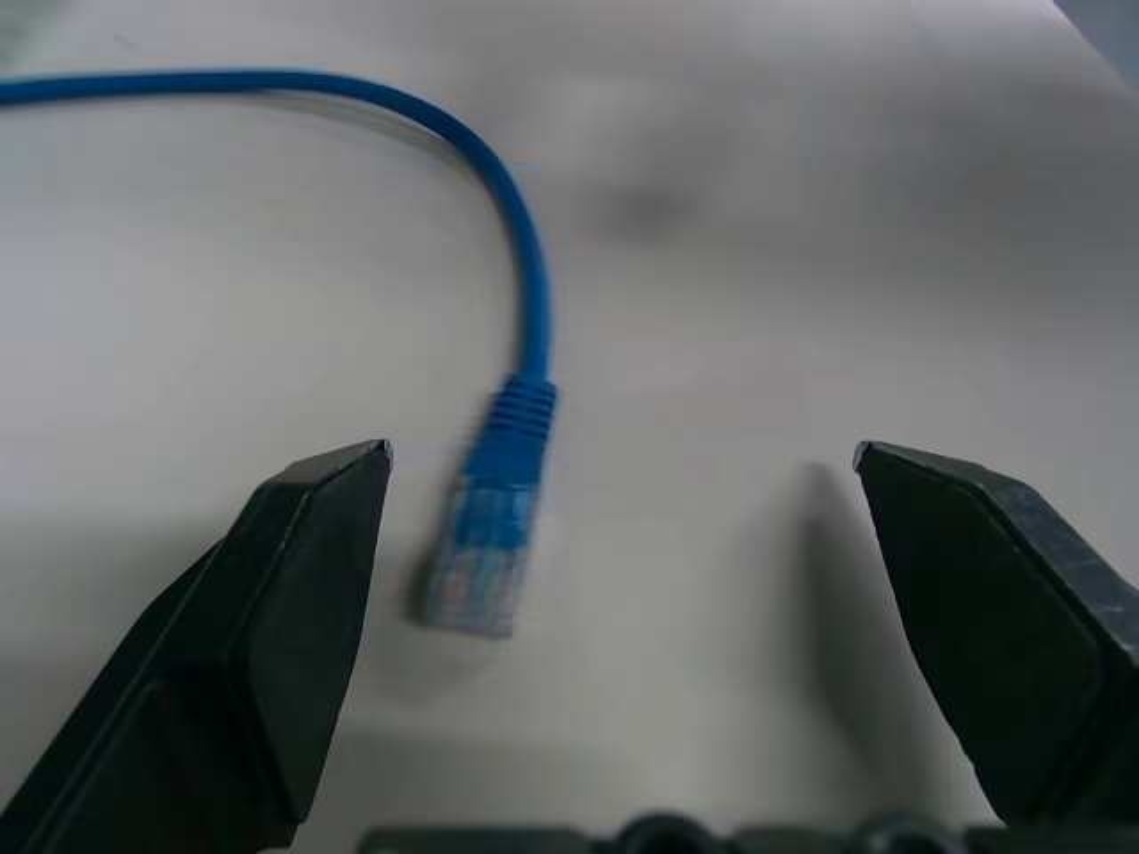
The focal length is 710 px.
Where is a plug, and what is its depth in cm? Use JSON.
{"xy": [476, 573], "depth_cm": 9.3}
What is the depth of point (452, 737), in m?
0.085
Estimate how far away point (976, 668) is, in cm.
7.2
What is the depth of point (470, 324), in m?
0.118
